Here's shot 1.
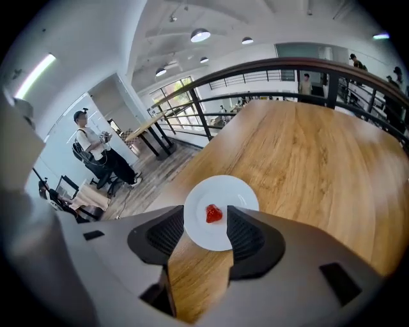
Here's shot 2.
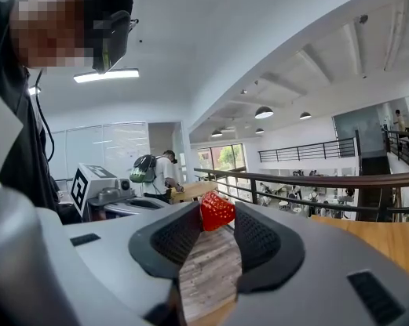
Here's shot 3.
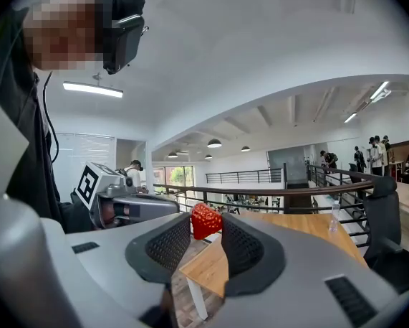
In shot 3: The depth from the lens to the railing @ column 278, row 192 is 1.00 m.
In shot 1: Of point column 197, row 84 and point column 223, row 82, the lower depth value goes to point column 197, row 84.
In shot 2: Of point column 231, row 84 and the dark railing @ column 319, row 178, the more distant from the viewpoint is point column 231, row 84.
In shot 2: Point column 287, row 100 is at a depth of 3.77 m.
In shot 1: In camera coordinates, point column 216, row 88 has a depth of 5.16 m.
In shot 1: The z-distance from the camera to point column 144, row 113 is 2.06 m.
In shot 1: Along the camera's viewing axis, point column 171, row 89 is 4.67 m out.
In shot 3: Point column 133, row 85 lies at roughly 1.98 m from the camera.
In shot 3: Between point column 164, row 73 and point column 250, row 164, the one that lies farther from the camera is point column 250, row 164.
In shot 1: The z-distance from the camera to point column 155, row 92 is 4.18 m.
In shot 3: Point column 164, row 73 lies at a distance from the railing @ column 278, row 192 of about 2.85 m.
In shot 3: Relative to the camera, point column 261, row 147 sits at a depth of 5.28 m.
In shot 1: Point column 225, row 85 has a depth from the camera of 4.64 m.
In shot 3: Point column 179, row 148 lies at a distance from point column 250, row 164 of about 4.01 m.
